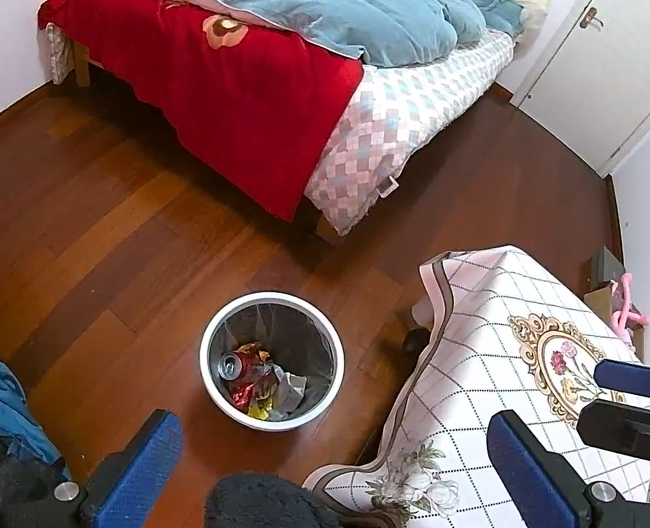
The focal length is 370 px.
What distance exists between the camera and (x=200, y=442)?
2.378ft

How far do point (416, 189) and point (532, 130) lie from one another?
147.9cm

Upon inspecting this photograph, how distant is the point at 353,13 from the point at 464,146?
1.117 m

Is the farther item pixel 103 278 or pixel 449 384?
pixel 103 278

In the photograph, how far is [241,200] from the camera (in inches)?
44.27

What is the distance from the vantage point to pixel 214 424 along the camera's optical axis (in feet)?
2.485

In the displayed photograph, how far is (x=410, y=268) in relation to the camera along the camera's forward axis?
1150 mm

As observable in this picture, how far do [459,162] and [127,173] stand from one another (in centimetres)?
136.1

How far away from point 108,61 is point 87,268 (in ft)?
2.410

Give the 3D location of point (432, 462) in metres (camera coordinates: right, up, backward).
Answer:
(0.137, -0.249, -0.409)

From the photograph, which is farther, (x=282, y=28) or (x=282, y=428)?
(x=282, y=28)

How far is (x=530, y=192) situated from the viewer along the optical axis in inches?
65.47

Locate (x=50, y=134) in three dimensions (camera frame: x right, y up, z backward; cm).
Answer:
(-106.2, 53.7, -109.6)

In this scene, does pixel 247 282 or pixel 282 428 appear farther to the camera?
pixel 247 282

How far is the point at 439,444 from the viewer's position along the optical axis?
0.426m

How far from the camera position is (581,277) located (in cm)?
142.5

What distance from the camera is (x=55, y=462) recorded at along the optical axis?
510mm

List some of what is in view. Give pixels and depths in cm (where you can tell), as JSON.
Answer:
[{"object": "red can", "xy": [242, 364], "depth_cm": 69.2}, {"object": "white floral checked cloth", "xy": [512, 378], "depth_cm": 50.7}, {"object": "white door", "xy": [633, 33]}, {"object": "white-rimmed trash bin", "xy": [327, 342], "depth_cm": 65.9}]
